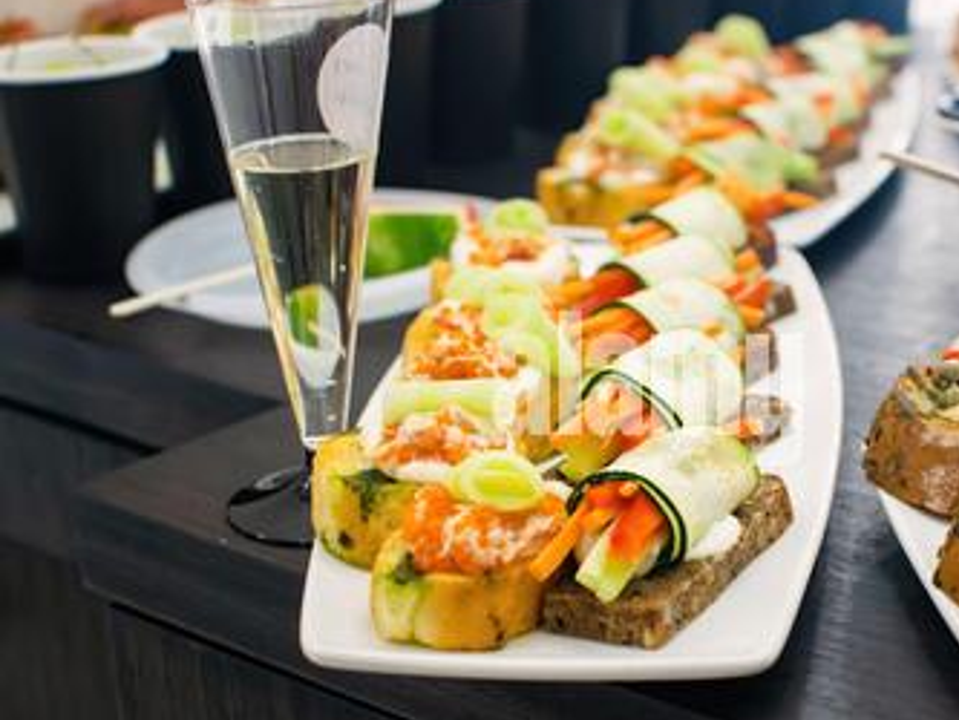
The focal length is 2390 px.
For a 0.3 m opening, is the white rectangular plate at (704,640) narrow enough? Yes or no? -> Yes
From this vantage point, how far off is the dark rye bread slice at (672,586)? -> ~0.675 m
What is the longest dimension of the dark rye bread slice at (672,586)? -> ~0.074 m
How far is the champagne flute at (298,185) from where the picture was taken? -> ~0.733 m
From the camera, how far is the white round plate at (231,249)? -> ~1.020 m
